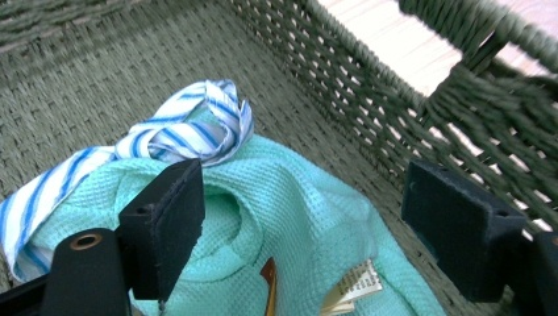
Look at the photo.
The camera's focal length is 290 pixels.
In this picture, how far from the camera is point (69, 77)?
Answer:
Around 0.212 meters
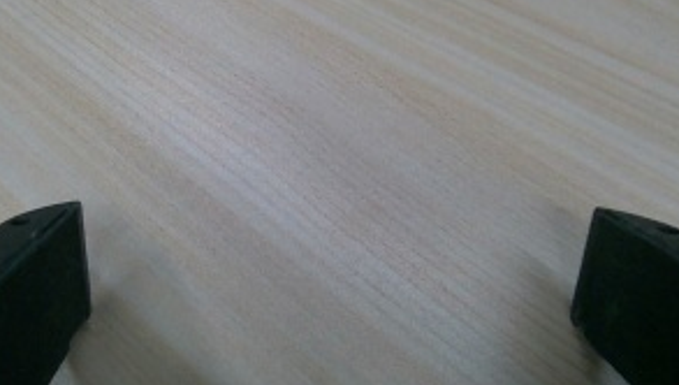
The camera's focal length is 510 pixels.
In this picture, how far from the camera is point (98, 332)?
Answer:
Around 0.092 meters
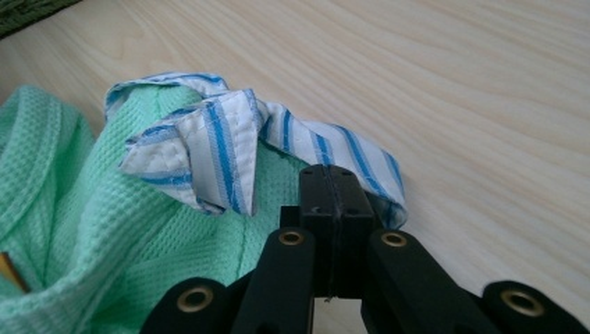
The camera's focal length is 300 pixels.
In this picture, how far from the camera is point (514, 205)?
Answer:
Around 0.125 meters
